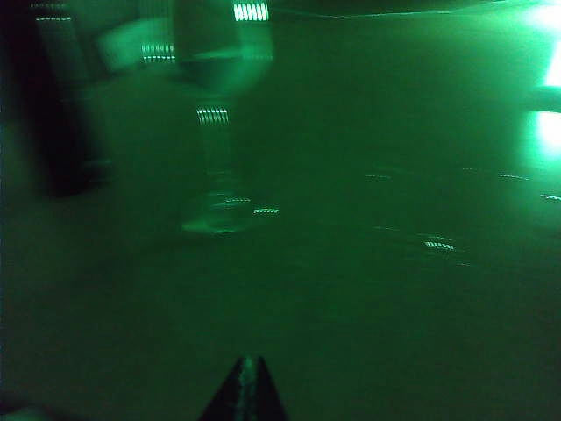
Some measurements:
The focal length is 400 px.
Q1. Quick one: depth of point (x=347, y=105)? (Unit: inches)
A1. 24.4 inches

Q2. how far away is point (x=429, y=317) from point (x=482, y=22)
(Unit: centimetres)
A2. 108.7 centimetres

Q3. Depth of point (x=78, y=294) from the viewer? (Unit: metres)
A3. 0.309 metres

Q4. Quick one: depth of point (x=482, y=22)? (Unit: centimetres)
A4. 108.3 centimetres

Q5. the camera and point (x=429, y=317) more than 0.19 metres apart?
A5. yes

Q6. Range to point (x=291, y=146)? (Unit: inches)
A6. 20.0 inches

